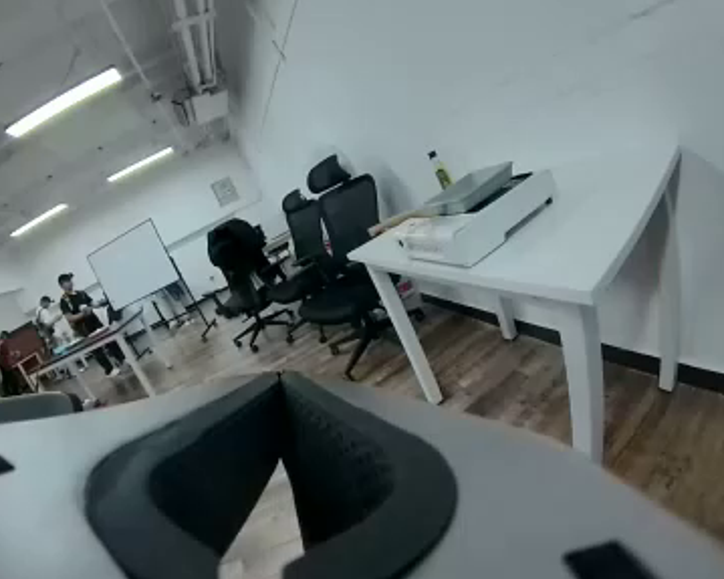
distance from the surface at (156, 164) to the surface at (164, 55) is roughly 2.10 metres
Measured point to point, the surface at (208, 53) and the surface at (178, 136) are 2.47 metres apart.
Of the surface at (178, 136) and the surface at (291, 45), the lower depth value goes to the surface at (291, 45).
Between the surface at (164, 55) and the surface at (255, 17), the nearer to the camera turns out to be the surface at (255, 17).
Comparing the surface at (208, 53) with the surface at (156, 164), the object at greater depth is the surface at (156, 164).
